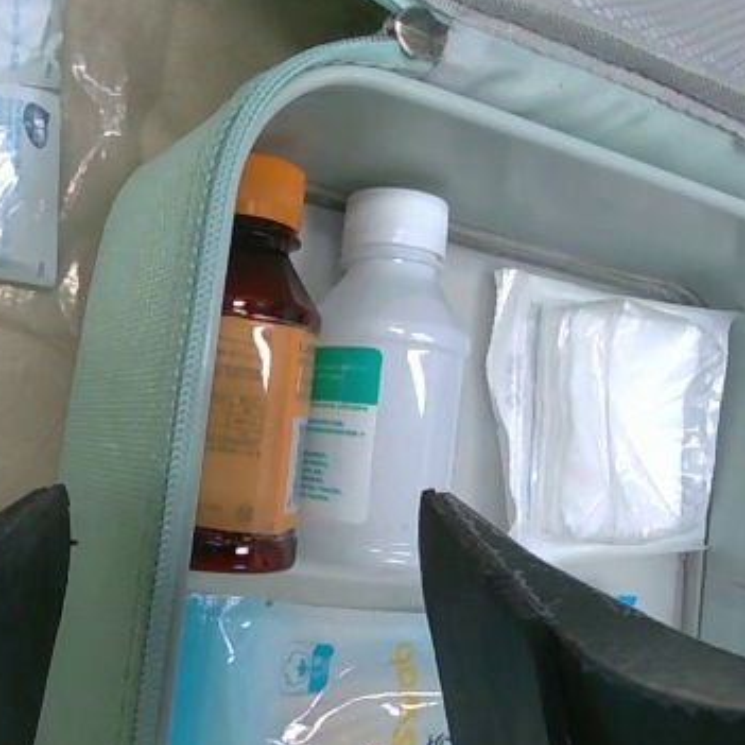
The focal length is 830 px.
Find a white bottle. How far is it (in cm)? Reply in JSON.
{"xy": [393, 344], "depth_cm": 20.8}
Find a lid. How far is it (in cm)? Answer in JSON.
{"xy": [270, 192], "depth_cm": 19.9}
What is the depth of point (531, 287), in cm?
27.5
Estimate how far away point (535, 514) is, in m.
0.270
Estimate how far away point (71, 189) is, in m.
0.217
